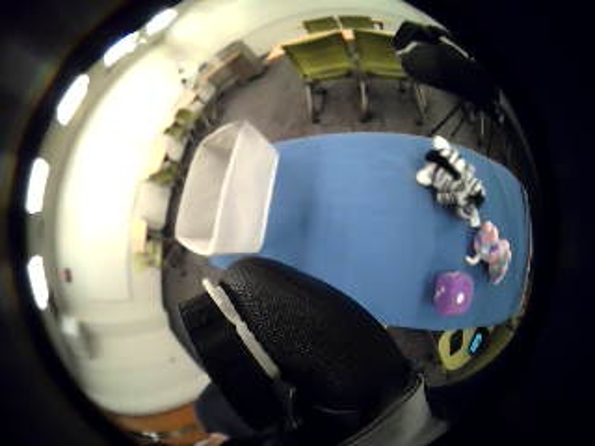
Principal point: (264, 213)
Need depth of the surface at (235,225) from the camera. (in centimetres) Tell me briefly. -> Around 31.8 cm.
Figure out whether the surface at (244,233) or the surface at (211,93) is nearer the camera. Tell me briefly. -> It looks like the surface at (244,233) is nearer.
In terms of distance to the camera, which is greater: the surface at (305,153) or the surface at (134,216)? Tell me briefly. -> The surface at (134,216) is the farther one.
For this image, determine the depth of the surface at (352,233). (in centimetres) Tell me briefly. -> 28.6 cm.
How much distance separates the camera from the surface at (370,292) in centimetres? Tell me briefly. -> Somewhere near 23.6 cm.
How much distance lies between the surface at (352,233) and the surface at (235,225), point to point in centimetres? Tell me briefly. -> Close to 26.1 cm.
